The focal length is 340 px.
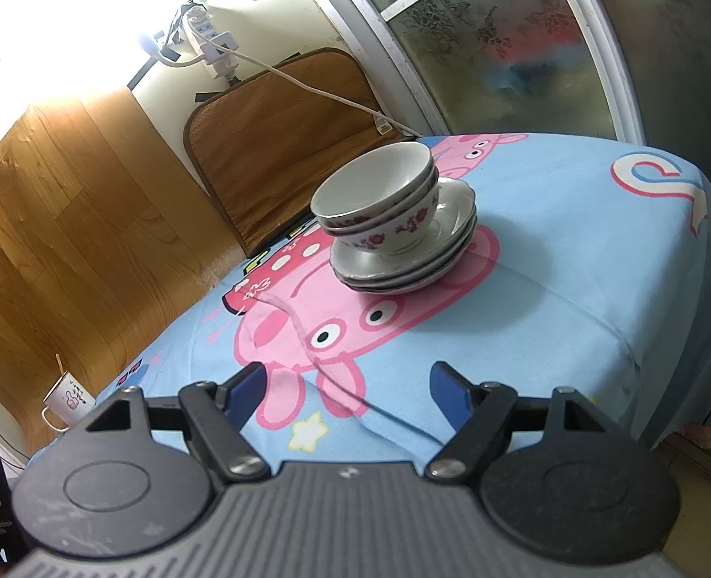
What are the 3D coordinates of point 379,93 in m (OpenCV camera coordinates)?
(0.054, -0.416, 0.642)

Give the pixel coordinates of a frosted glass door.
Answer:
(493, 62)

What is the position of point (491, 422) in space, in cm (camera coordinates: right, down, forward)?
(3.4, 3.3, 7.6)

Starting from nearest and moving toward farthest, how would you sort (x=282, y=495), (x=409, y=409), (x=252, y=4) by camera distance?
(x=282, y=495) < (x=409, y=409) < (x=252, y=4)

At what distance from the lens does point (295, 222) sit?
548mm

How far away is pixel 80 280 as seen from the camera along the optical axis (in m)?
0.51

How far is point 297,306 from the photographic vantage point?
1.009 ft

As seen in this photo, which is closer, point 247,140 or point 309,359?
point 309,359

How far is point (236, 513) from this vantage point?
0.135 ft

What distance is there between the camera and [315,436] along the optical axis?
7.41 inches

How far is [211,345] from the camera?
354 mm

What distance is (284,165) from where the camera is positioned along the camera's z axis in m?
0.60

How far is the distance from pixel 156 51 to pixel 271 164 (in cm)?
31.1

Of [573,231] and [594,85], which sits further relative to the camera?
[594,85]

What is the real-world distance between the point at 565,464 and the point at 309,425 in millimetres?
171

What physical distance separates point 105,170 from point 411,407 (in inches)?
25.16

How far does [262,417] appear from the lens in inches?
8.65

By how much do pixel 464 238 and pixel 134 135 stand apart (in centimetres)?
59.7
